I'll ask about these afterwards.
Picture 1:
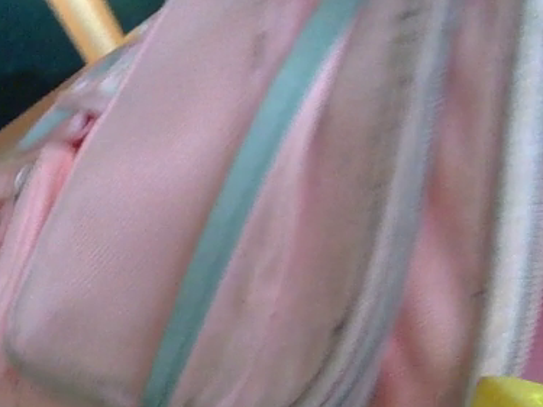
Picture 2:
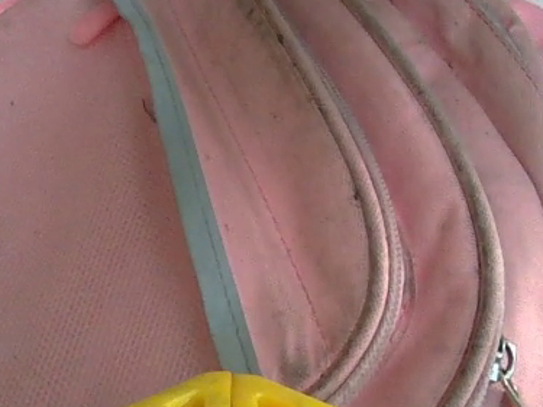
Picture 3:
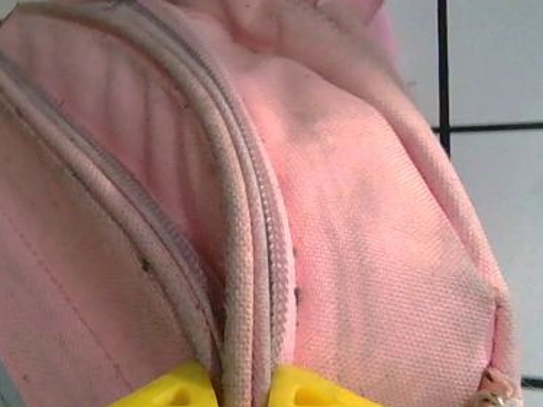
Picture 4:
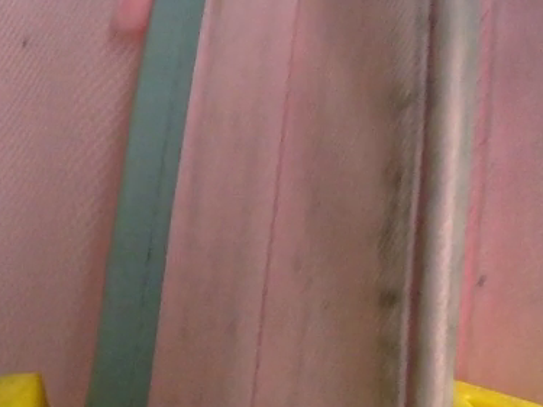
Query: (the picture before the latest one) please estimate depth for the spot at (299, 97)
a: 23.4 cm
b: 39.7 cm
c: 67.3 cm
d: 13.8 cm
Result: d
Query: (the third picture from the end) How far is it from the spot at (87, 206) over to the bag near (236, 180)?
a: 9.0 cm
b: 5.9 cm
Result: b
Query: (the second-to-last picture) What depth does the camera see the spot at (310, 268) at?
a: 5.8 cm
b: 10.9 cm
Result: b
